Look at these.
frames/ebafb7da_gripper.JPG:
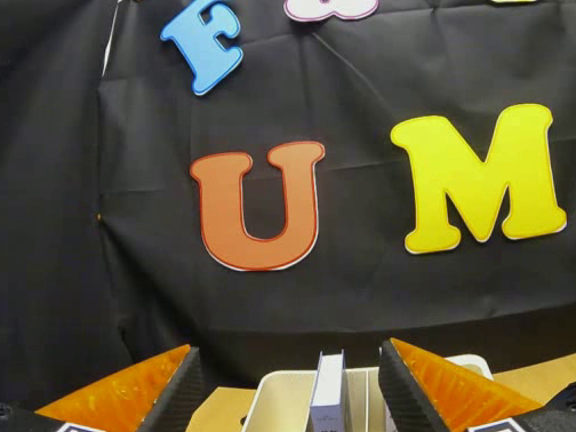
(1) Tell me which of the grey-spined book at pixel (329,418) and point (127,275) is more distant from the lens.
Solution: point (127,275)
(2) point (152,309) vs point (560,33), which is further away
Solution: point (152,309)
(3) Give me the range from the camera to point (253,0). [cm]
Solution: 71.1 centimetres
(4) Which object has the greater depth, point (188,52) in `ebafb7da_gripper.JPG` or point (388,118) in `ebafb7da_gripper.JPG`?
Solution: point (188,52) in `ebafb7da_gripper.JPG`
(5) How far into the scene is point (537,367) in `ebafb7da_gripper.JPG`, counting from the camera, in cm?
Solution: 58.1 centimetres
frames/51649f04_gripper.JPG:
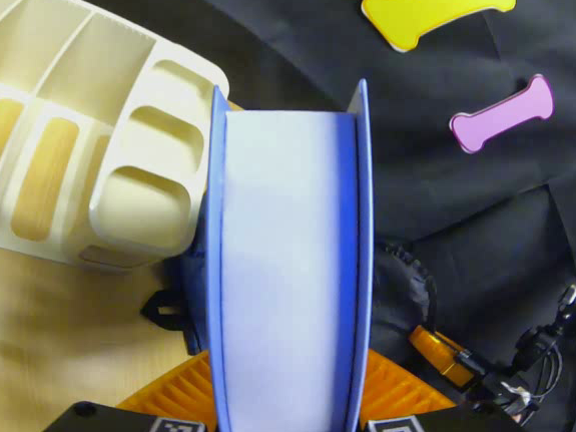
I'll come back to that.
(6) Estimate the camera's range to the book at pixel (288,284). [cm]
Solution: 8.5 centimetres
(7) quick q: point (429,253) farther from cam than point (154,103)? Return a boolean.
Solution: true
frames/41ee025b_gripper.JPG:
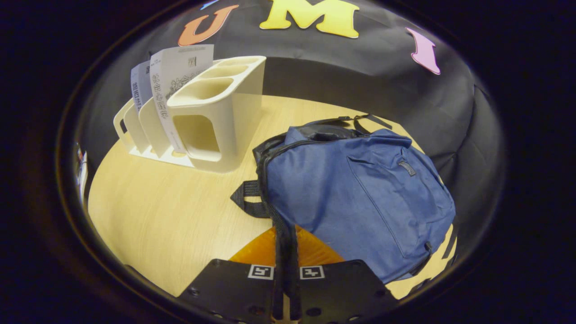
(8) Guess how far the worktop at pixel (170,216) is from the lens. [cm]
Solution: 20.5 centimetres
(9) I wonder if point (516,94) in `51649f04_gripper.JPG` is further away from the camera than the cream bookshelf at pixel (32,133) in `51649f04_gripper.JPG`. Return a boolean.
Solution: true
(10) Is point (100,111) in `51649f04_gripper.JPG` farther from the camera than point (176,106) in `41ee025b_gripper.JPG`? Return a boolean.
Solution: true
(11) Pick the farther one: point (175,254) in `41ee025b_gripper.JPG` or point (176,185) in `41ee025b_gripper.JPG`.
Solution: point (176,185) in `41ee025b_gripper.JPG`
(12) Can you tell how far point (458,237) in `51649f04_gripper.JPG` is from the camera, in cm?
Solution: 84.6 centimetres
